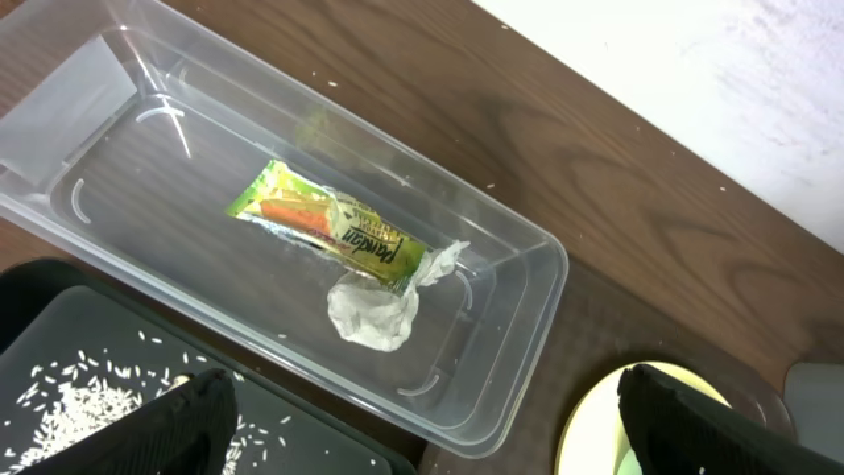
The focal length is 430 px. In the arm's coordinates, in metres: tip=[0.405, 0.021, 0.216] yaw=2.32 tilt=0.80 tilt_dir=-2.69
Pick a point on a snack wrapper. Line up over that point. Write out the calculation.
Snack wrapper: pixel (323, 218)
Where the gripper would land: (331, 377)
Error right in the picture ≈ -0.014 m
Error up in the picture ≈ 0.106 m
Picture right, in the arm's axes = (cos(yaw), sin(yaw)) = (cos(2.32), sin(2.32)) = (-0.681, 0.732)
Picture up, in the arm's axes = (-sin(yaw), cos(yaw)) = (-0.732, -0.681)
Move = error right × picture right + error up × picture up = -0.014 × (-0.681, 0.732) + 0.106 × (-0.732, -0.681) = (-0.068, -0.082) m
Target = tip + move = (0.405, 0.021) + (-0.068, -0.082) = (0.337, -0.061) m
Distance to move = √((-0.068)² + (-0.082)²) = 0.107 m
Lined up before moving (within 0.02 m)? 0.107 ≥ 0.02, so no
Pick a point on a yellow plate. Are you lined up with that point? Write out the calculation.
Yellow plate: pixel (594, 442)
Where the gripper would land: (331, 377)
Error right in the picture ≈ 0.200 m
Error up in the picture ≈ -0.048 m
Picture right, in the arm's axes = (cos(yaw), sin(yaw)) = (cos(2.32), sin(2.32)) = (-0.681, 0.732)
Picture up, in the arm's axes = (-sin(yaw), cos(yaw)) = (-0.732, -0.681)
Move = error right × picture right + error up × picture up = 0.200 × (-0.681, 0.732) + (-0.048) × (-0.732, -0.681) = (-0.101, 0.179) m
Target = tip + move = (0.405, 0.021) + (-0.101, 0.179) = (0.304, 0.200) m
Distance to move = √((-0.101)² + 0.179²) = 0.206 m
Lined up (within 0.02 m)? 0.206 ≥ 0.02, so no
